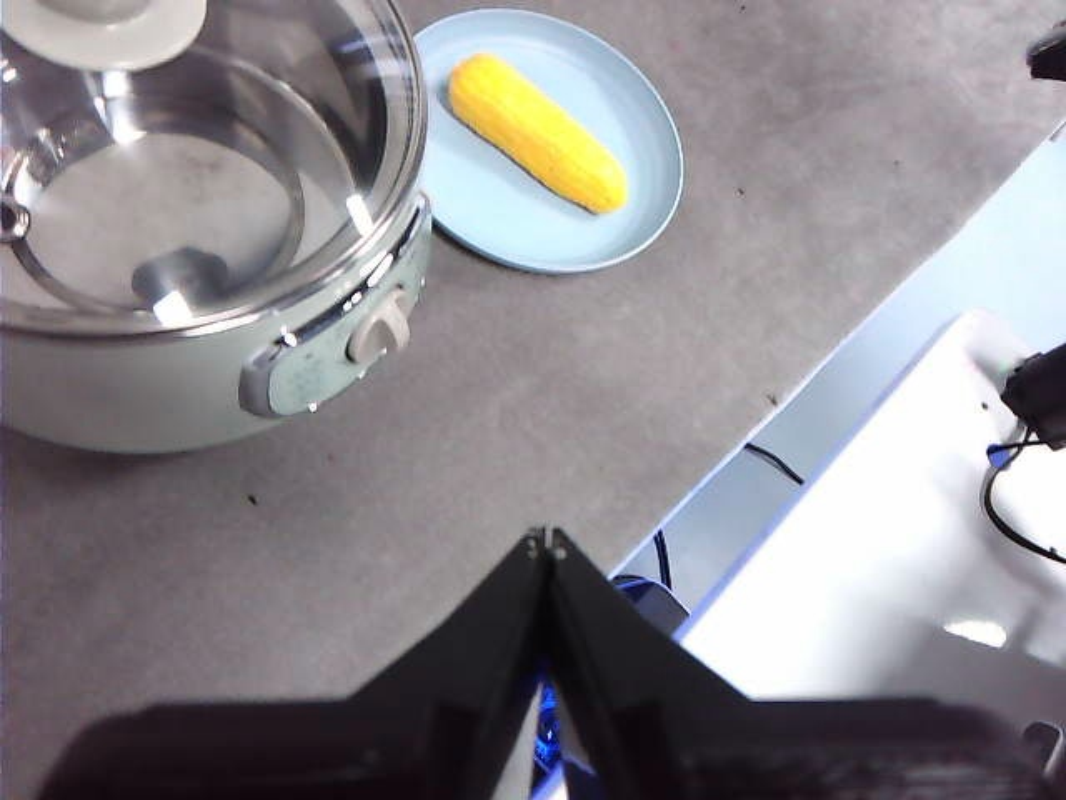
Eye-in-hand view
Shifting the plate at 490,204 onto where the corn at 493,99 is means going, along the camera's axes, 0.3 cm right, 6.3 cm up and 0.6 cm back.
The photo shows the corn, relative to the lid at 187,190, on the right.
